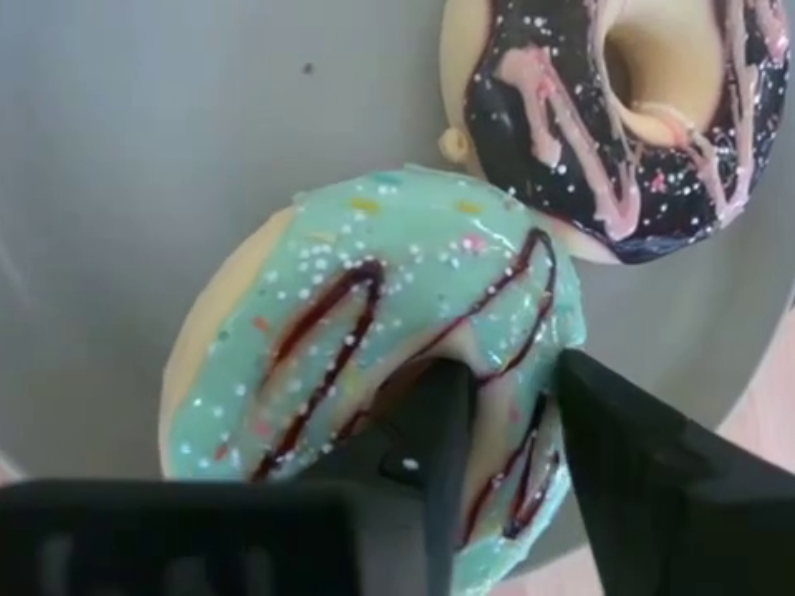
Approaching the green-frosted donut at column 376, row 355 to sweep it apart from the chocolate-frosted donut at column 631, row 123: come at it from the right or left, in camera terms?
[A] right [B] left
Answer: A
Would the small grey plate at column 128, row 184 be cut away before the middle if you cropped the photo bit by bit from its left side?
[A] no [B] yes
Answer: B
